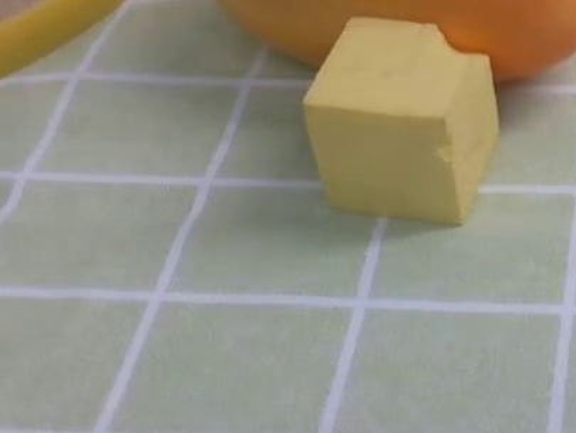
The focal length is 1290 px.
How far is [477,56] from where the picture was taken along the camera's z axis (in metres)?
0.31

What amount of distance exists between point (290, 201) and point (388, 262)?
3.5 centimetres

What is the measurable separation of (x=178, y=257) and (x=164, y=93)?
0.07 meters

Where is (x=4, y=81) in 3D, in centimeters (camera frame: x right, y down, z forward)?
(-7.8, -3.8, 38.9)

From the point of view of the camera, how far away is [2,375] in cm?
30.9

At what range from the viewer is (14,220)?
0.35 m

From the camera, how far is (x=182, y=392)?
294 mm

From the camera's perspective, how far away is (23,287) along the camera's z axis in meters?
0.33

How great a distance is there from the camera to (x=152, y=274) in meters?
0.32

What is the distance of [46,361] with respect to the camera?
30.9 cm

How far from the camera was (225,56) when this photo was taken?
0.38 metres

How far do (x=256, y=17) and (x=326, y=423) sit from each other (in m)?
0.12

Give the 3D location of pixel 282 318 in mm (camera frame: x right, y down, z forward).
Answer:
(-1, 23, 303)

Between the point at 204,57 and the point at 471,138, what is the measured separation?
0.332ft

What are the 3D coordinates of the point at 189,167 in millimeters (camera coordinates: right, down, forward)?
(-25, -13, 348)

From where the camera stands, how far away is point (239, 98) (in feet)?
1.20

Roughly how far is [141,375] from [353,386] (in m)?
0.05

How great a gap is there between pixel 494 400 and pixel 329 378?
37 mm
